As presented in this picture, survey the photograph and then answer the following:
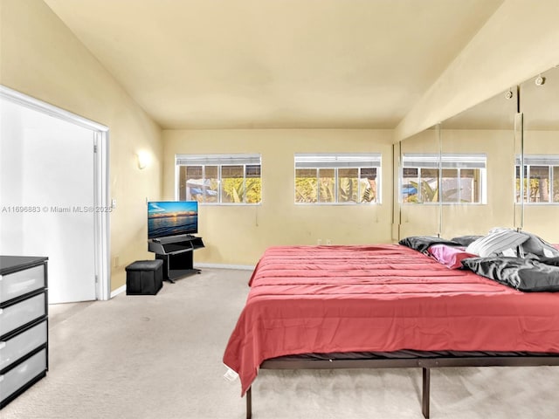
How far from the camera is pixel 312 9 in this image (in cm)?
268

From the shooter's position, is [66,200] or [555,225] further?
[66,200]

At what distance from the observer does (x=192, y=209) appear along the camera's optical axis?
4.91 metres

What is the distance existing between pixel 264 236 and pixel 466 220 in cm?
304

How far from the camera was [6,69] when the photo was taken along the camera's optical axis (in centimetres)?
237

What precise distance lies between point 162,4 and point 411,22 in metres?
2.27

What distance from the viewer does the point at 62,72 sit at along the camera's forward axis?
301cm

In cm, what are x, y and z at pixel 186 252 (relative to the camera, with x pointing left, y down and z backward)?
(150, 70, -486)

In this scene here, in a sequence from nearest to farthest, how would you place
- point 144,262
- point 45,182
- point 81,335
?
point 81,335 < point 45,182 < point 144,262

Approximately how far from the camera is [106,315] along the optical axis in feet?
10.4

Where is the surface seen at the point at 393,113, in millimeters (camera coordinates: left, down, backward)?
(-1699, -1439, -4508)

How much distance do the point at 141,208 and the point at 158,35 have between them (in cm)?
244

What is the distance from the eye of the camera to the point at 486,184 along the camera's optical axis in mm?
2865

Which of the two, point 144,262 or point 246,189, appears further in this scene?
point 246,189

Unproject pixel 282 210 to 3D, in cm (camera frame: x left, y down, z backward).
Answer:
(-5, 2, -517)

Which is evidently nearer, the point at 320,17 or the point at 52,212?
the point at 320,17

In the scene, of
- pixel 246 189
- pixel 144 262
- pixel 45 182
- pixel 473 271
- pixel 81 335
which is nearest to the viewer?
pixel 473 271

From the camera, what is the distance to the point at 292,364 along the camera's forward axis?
167 cm

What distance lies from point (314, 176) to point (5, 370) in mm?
4313

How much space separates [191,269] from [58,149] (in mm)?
2461

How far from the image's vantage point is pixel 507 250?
2.30m

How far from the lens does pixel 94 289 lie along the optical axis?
12.0 feet

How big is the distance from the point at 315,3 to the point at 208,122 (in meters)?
2.81
